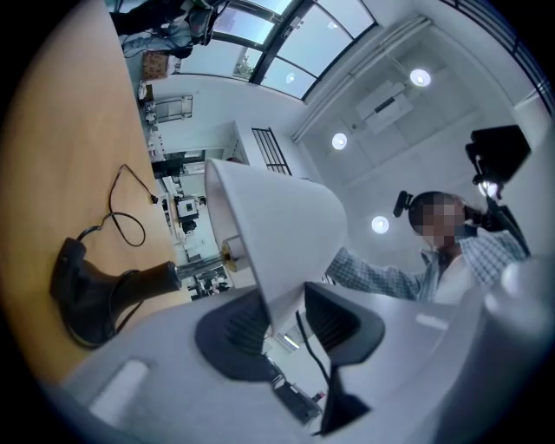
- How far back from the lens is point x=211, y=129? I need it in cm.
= 296.0
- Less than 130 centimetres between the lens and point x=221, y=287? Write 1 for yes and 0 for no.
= 0
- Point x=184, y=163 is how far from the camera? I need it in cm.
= 347.3
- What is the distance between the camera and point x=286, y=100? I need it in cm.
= 294.9
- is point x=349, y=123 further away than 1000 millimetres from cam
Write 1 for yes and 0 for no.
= 1
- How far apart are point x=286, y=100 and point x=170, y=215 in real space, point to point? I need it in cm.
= 412.0
